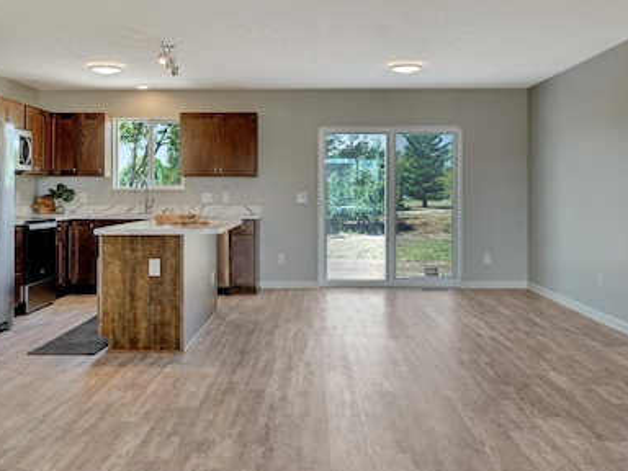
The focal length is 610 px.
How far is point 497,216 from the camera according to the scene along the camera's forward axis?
309 inches

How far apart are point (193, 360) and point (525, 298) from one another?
4.31 m

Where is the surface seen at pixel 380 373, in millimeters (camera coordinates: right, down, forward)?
(438, 912, 4013)

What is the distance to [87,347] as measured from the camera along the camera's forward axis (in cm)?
476

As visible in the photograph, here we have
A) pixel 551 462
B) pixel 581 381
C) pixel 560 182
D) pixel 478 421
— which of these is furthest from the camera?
pixel 560 182

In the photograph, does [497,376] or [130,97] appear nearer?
[497,376]

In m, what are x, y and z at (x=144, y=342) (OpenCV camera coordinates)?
(-1.29, 0.82, 4.65)

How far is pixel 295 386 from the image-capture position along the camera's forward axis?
3.74 metres

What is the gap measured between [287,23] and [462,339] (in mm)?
2908

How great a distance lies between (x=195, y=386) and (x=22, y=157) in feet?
13.5

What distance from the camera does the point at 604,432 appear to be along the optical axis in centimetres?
299

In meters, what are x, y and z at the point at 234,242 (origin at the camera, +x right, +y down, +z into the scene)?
(-0.97, 0.09, 7.42)

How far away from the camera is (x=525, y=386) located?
3749 millimetres

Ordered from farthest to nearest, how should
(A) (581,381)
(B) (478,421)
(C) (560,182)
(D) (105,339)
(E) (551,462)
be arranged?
1. (C) (560,182)
2. (D) (105,339)
3. (A) (581,381)
4. (B) (478,421)
5. (E) (551,462)

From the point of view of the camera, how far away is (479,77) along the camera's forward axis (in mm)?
7003

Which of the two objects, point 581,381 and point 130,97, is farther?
point 130,97

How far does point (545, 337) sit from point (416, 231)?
301 centimetres

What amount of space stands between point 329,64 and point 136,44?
1913 millimetres

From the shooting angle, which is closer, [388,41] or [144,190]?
[388,41]

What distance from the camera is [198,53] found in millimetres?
5724

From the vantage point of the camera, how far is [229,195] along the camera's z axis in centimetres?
789

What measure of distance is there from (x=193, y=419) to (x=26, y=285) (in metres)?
3.79

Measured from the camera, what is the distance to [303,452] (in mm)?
2763
